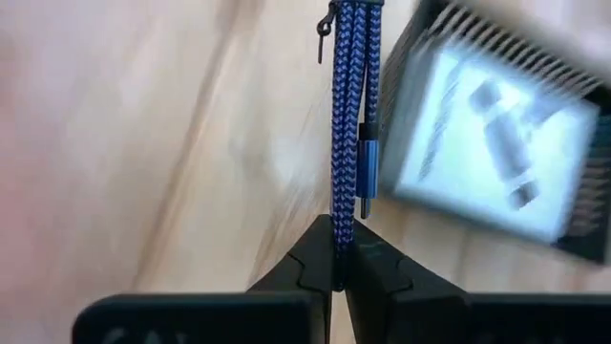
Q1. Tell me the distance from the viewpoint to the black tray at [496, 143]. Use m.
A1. 0.168 meters

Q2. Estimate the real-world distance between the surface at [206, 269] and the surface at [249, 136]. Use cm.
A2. 7.3 centimeters

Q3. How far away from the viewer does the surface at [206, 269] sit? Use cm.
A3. 15.8 centimeters

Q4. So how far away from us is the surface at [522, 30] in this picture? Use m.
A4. 0.160 meters

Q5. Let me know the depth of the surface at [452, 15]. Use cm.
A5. 15.9 centimeters

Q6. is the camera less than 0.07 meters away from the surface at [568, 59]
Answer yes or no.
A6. no

